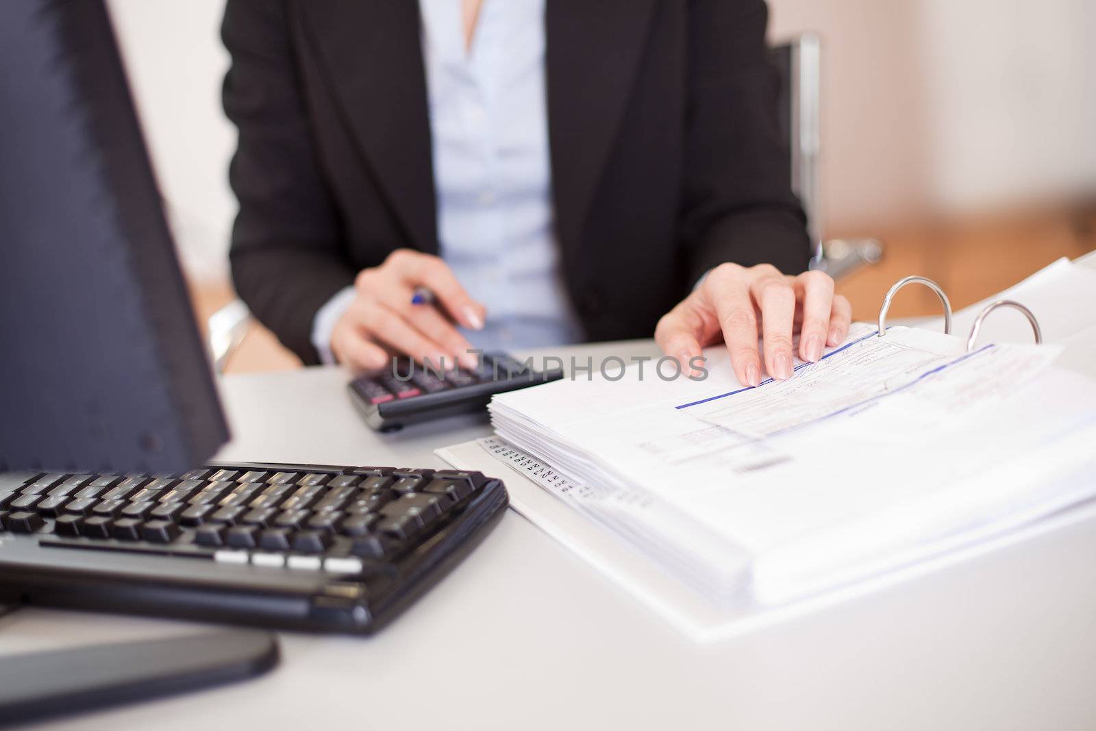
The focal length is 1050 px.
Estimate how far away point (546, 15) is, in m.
1.05
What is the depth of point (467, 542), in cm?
51.2
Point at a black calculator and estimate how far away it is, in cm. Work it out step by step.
Pixel: (438, 388)
Edge pixels: (355, 403), (562, 370)
Apparent size = sqrt((562 - 355)**2 + (403 - 370)**2) = 210 px
True size ~ 14.3 cm
Distance = focal length * true size / apparent size = 1050 * 14.3 / 210 = 71.5 cm
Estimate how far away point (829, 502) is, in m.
0.47
